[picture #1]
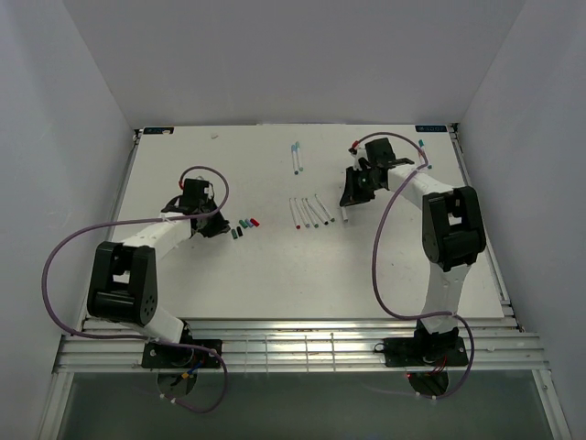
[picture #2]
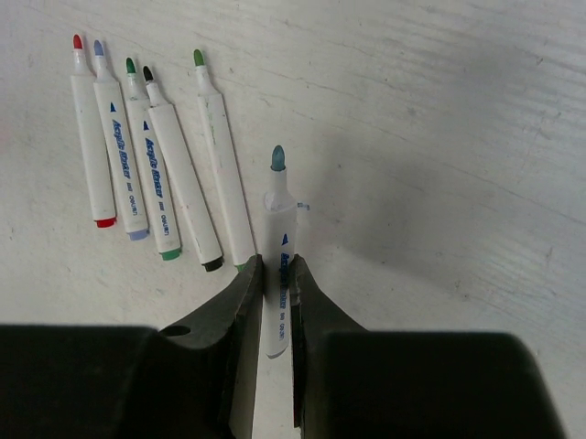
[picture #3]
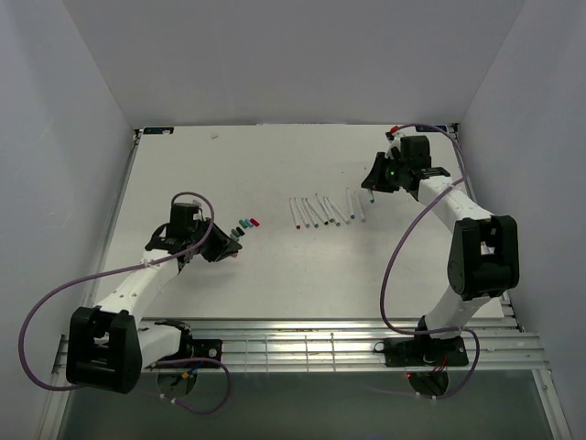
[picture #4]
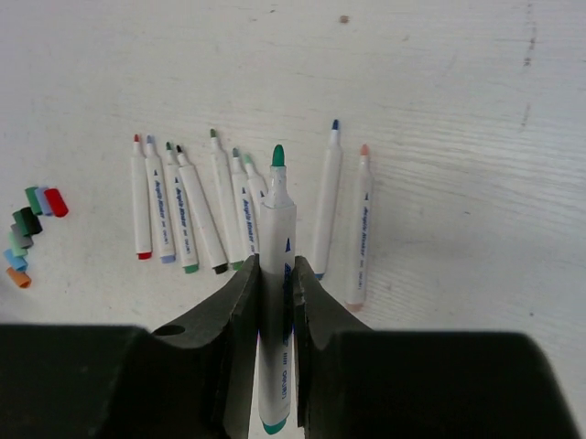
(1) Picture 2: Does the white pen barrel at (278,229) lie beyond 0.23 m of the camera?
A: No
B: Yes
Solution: A
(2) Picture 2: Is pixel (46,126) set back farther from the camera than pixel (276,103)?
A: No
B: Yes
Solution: B
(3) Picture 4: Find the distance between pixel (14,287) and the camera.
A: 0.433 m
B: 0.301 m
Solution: A
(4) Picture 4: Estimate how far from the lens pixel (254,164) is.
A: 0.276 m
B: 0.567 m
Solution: A
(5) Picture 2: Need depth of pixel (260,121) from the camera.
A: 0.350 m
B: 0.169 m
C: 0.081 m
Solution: B
